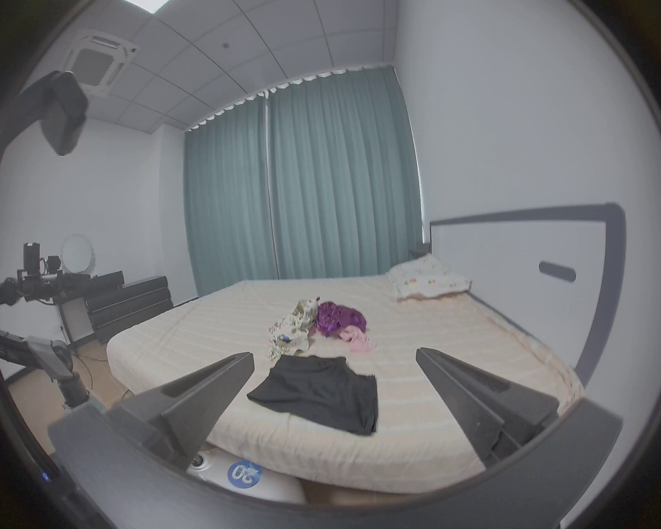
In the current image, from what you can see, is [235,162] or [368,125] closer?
[368,125]

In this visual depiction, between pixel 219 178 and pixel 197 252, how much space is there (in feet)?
3.853

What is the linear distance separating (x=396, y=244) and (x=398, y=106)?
1.586m

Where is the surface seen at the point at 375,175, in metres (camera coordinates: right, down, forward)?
(0.475, -0.957, 1.748)

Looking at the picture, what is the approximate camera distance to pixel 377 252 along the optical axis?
191.3cm

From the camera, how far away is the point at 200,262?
239.3 centimetres

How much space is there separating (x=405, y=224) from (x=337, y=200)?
30.49 inches

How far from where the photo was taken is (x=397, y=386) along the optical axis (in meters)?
0.404

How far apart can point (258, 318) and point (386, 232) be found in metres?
1.510

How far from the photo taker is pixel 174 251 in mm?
2162

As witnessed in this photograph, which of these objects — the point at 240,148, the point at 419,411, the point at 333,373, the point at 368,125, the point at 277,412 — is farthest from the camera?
the point at 240,148

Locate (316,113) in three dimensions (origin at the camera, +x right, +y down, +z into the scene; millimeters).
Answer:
(-167, -1786, 1710)

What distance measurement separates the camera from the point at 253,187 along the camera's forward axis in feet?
6.630

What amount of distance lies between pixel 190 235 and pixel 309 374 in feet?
9.616

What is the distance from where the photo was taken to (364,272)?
6.488ft

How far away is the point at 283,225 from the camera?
203.9 centimetres

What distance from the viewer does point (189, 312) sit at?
100.3cm

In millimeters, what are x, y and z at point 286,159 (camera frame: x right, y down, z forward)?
(-513, -1234, 1881)

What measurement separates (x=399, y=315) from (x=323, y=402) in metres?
0.571

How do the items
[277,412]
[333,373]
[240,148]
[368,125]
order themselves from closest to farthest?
[277,412], [333,373], [368,125], [240,148]

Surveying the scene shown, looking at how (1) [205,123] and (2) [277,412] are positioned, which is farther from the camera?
(1) [205,123]

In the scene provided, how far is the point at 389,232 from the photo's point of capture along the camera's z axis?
185.2 cm
